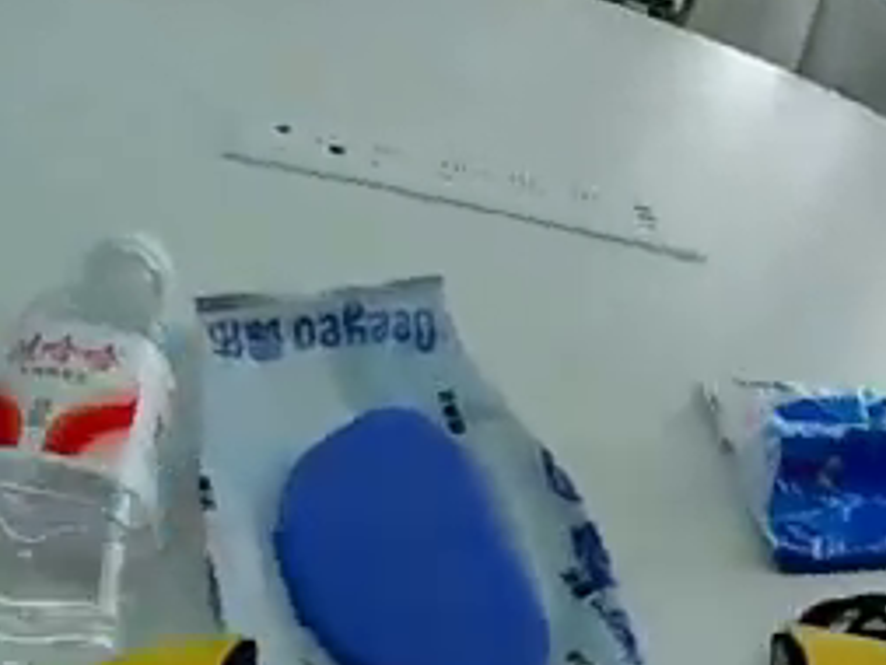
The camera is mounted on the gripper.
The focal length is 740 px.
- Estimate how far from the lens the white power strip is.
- 39.0 centimetres
